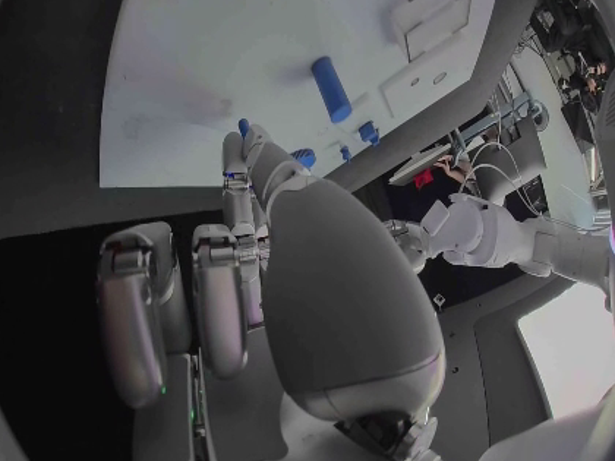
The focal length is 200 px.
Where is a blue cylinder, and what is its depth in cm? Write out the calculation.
Position in the image: (330, 85)
Endpoints: (319, 58), (343, 119)
Size in pixels = sqrt((343 - 319)^2 + (119 - 58)^2) = 66 px
Real size ≈ 4.4 cm
Distance = focal length * real size / size in pixels = 200 * 4.4 / 66 = 13.3 cm
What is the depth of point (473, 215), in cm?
24.9
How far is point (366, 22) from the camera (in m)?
0.119
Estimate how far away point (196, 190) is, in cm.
25.0
